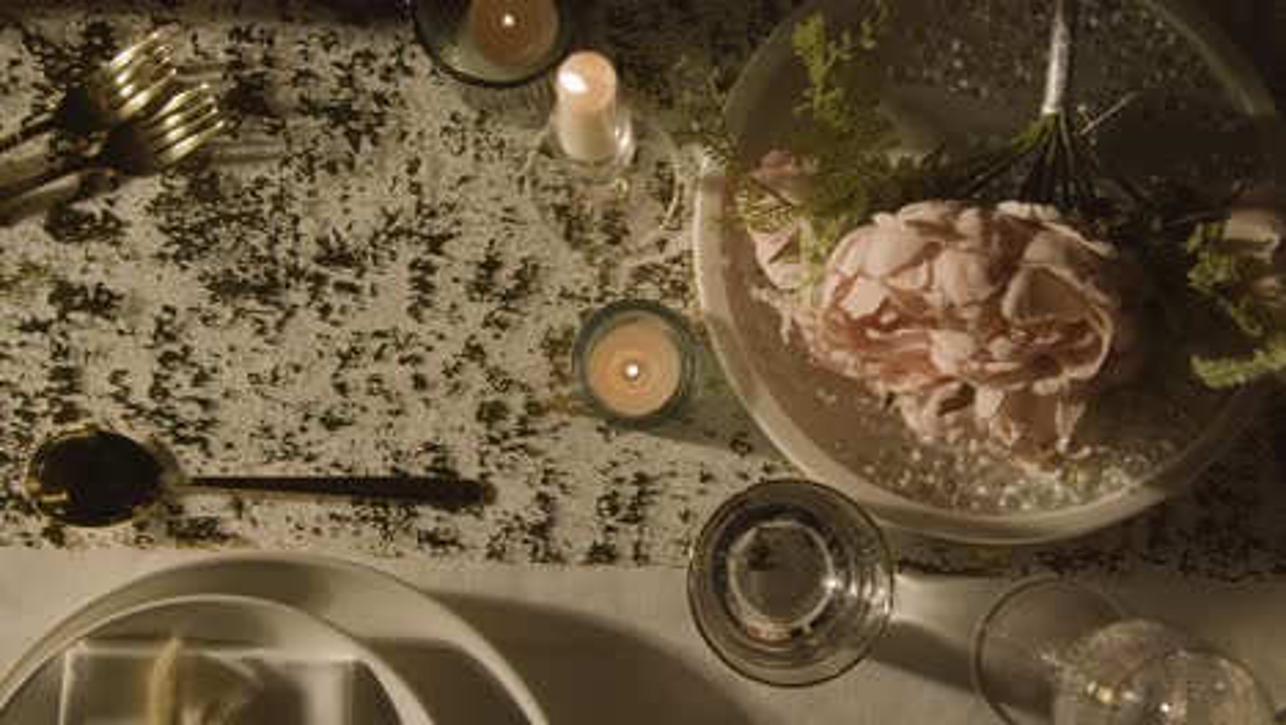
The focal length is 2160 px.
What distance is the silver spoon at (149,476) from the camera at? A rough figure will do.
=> 93 cm.
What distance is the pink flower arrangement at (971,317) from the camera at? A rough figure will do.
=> 75 cm.
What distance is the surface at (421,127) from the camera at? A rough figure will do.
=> 94 cm.
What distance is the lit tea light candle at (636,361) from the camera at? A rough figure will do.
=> 93 cm.
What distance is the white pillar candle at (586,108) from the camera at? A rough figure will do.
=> 89 cm.
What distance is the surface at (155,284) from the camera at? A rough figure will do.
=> 94 cm.
